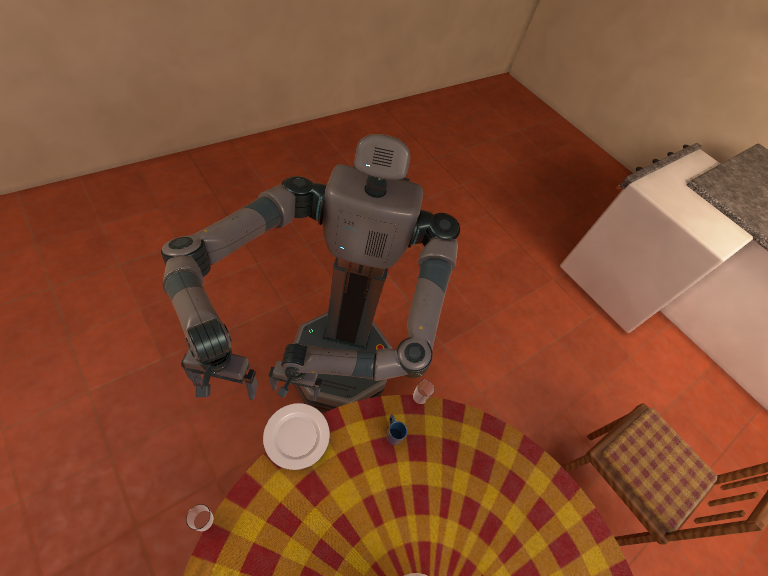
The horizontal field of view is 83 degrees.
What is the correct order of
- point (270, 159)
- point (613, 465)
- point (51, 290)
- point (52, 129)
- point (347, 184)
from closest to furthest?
point (347, 184)
point (613, 465)
point (51, 290)
point (52, 129)
point (270, 159)

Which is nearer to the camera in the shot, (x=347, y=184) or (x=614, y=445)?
(x=347, y=184)

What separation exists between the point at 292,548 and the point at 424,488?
1.616ft

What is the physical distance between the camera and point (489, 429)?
5.739 feet

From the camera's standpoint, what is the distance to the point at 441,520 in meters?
1.528

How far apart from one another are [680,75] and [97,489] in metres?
5.089

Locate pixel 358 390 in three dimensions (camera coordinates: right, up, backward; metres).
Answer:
(-0.136, -0.545, -2.292)

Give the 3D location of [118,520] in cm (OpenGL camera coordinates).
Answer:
(-123.5, -108.2, -200.7)

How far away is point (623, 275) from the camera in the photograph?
297.3cm

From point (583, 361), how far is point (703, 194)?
129.3cm

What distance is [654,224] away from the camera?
266.5cm

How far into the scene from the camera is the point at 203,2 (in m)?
2.736

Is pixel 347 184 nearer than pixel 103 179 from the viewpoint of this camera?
Yes

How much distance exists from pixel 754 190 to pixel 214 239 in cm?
335.9

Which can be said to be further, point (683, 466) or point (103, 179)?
point (103, 179)

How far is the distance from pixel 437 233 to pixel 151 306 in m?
2.064

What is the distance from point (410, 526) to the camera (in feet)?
4.923

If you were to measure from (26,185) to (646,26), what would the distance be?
5071 mm

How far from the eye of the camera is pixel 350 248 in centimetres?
146.5

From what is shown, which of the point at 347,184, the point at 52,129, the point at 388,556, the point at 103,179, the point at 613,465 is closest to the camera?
the point at 347,184

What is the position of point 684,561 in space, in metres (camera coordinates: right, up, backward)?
(1.629, -1.483, -2.338)

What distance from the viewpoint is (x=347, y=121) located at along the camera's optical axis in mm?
4025

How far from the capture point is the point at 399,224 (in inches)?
52.90
